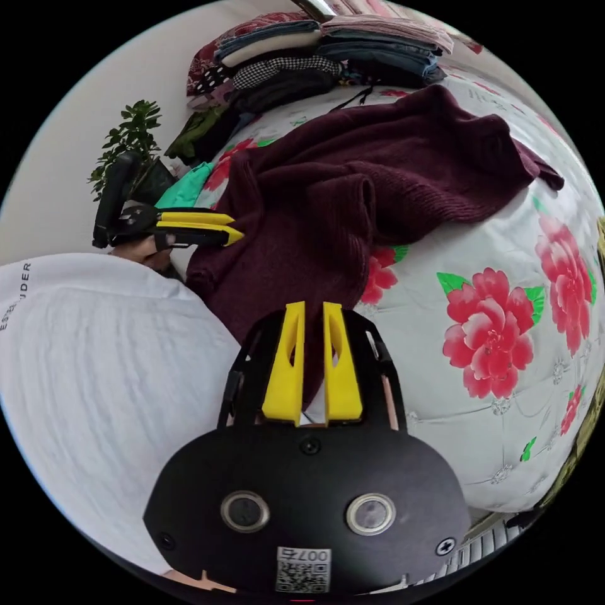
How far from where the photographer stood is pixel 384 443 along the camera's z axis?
43 millimetres

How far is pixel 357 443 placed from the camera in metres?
0.044

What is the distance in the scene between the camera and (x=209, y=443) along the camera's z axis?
4.4 centimetres

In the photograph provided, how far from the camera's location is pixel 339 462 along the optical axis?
40 mm

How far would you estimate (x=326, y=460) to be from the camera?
0.134 ft

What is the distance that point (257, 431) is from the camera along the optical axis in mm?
49

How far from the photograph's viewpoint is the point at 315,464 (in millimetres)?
40

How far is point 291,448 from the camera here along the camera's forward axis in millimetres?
44
